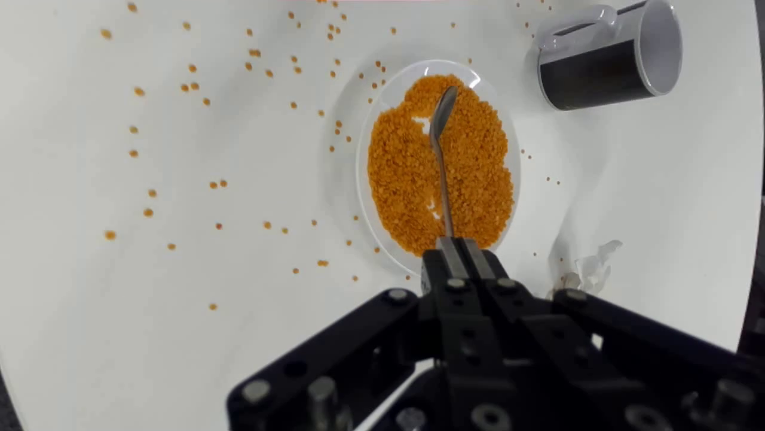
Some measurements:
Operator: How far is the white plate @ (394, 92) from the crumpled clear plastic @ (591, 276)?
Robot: 31.8 centimetres.
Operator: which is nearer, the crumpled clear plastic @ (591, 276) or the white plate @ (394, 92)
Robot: The white plate.
